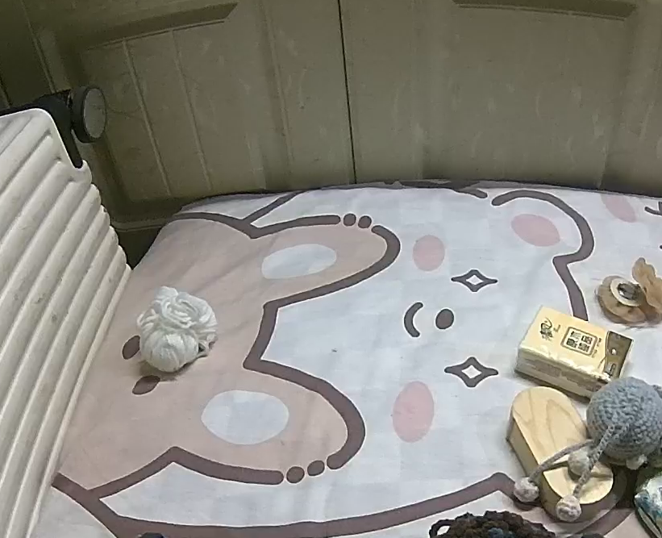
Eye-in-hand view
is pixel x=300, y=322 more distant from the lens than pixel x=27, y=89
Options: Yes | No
No
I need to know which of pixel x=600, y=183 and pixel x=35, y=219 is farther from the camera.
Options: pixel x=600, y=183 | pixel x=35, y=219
pixel x=600, y=183
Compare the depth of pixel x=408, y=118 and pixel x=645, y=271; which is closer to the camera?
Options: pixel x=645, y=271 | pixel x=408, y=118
pixel x=645, y=271
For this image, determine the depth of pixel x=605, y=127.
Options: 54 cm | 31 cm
54 cm
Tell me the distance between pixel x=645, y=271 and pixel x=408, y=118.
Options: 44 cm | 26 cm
26 cm
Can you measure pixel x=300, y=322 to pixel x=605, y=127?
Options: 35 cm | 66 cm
35 cm
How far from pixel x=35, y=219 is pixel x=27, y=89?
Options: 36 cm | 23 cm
23 cm
